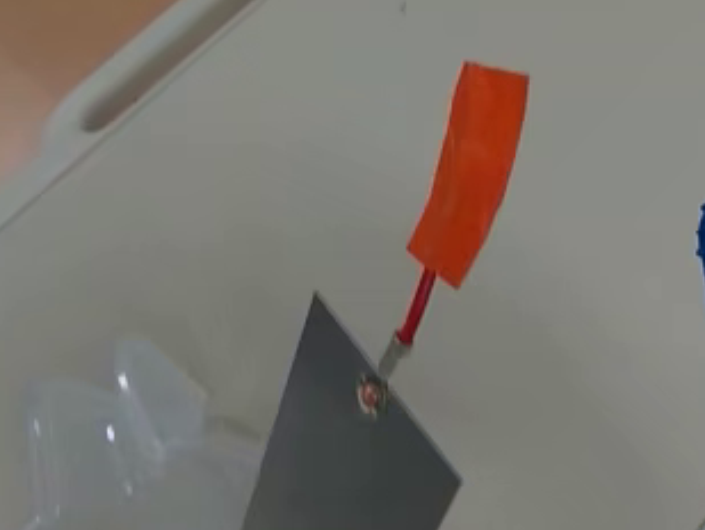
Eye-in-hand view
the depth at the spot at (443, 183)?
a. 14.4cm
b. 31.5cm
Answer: a
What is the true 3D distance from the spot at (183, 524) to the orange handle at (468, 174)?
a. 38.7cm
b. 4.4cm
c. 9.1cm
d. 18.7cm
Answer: d
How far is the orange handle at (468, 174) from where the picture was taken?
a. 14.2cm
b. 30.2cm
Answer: a
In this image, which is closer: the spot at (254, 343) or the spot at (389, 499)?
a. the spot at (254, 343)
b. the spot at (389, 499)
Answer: b
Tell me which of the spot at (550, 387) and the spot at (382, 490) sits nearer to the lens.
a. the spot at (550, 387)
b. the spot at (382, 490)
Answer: b
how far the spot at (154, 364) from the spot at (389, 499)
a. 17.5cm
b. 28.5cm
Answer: a
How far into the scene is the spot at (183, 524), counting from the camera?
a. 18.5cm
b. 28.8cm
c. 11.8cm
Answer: b
